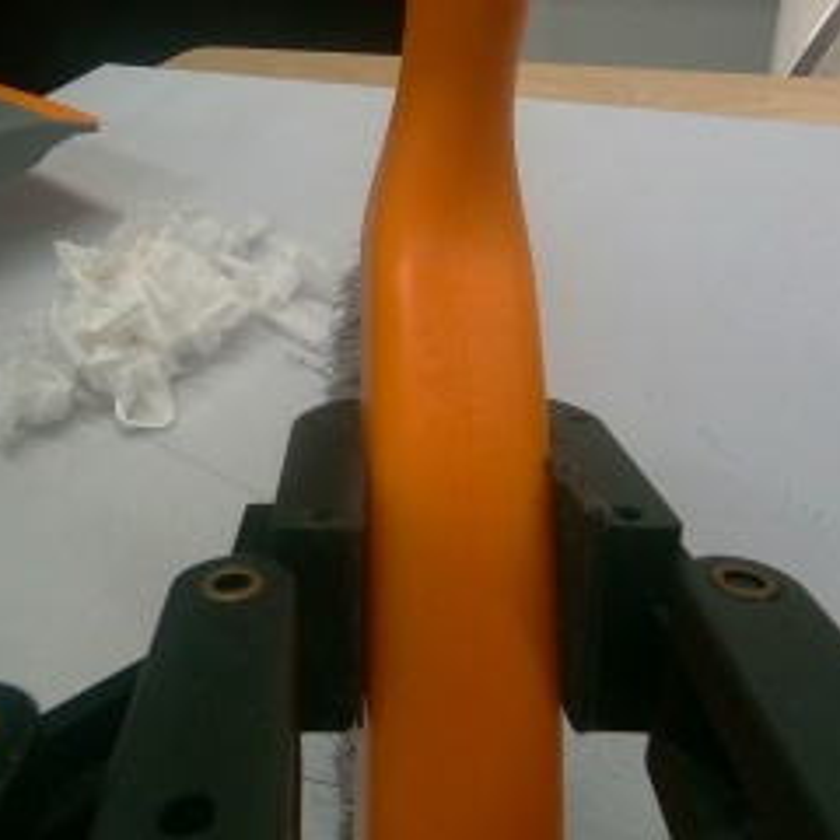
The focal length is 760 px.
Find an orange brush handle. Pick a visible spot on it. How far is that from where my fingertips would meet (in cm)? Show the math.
Where the fingertips would meet: at (433, 463), depth ≈ 11.2 cm
Orange brush handle: at (460, 775), depth ≈ 7.9 cm
Forward = object depth − fingertip depth = 7.9 − 11.2 = -3.3 cm
Right of the fingertips ≈ 0.0 cm
Down from the fingertips ≈ 3.0 cm
Straight-line distance = √(forward² + right² + down²) = √((-3.3)² + 0.0² + 3.0²) = 4.5 cm
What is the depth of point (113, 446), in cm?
28.5
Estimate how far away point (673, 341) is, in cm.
26.9
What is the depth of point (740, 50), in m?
1.567
